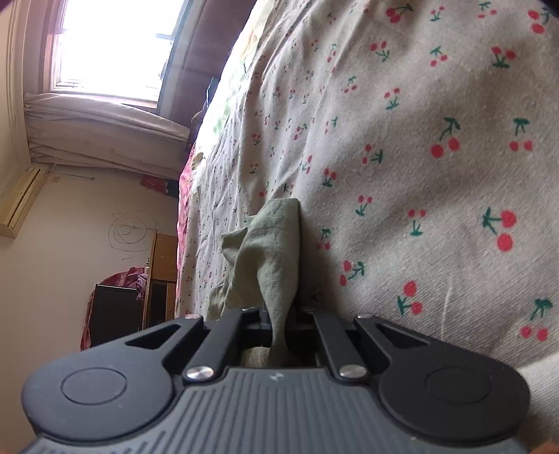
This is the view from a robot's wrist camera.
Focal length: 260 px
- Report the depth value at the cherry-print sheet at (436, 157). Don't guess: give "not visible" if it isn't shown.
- 0.07 metres
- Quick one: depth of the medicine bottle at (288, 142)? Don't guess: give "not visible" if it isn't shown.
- not visible
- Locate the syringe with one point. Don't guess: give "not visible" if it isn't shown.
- not visible
